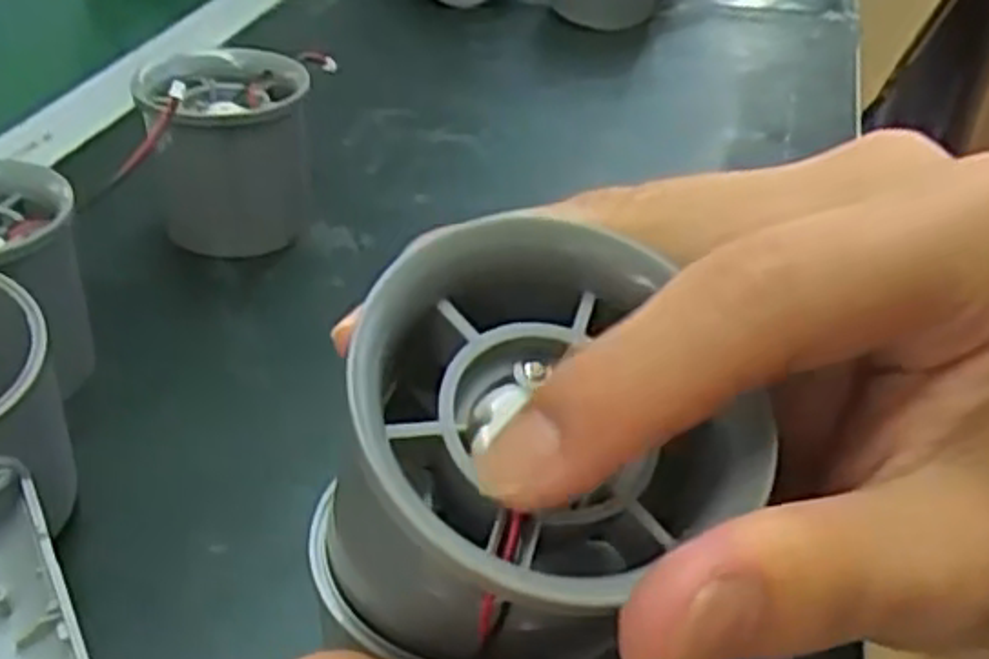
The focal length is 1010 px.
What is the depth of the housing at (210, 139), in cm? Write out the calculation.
Endpoints: (221, 48), (221, 258)
Physical span: about 7.1 cm
Span in the image = 258 - 48 = 210 px
Distance = focal length * physical span / span in the image = 1010 * 7.1 / 210 = 34.1 cm
